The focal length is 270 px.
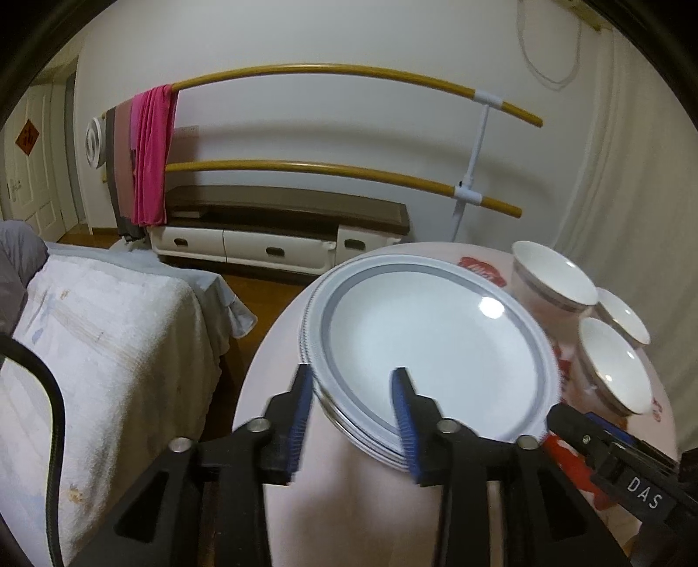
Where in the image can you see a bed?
(100, 349)

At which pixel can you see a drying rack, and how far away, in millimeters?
(358, 70), 880 millimeters

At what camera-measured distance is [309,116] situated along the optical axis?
4.141ft

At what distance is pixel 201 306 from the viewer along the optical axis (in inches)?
26.99

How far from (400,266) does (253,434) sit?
0.652 ft

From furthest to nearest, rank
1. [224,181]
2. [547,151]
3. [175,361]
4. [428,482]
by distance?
[224,181]
[547,151]
[175,361]
[428,482]

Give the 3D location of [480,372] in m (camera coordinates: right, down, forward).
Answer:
(0.108, 0.071, 0.197)

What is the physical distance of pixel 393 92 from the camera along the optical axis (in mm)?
1141

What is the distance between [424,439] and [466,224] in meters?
1.65

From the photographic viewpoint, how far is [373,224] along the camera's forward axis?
1251 mm

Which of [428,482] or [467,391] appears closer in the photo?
[428,482]

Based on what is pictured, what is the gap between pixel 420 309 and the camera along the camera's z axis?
235 mm

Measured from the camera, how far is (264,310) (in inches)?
52.71

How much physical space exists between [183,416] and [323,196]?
1.21 m

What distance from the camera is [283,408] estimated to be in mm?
91

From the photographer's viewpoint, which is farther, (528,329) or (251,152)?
(251,152)

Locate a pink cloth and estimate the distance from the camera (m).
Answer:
[151,152], 1.065 m

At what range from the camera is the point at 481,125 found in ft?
3.11

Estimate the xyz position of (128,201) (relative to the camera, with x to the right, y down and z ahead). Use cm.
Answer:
(-138.7, -55.0, 124.9)

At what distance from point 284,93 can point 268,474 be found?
5.260 ft
